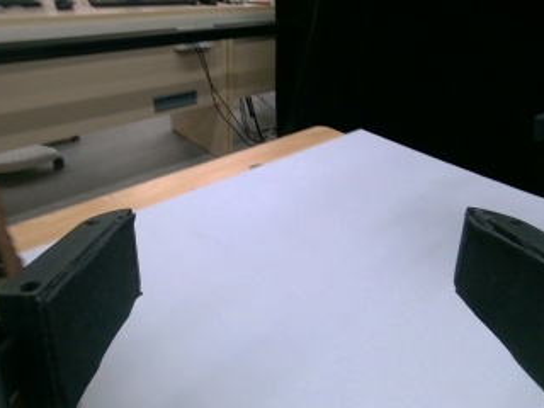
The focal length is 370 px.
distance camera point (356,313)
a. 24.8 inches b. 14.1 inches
b
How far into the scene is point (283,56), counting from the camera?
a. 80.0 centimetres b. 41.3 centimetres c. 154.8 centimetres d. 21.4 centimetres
c
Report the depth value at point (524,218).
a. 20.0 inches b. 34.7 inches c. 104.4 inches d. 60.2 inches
a
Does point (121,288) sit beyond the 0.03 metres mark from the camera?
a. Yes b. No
a
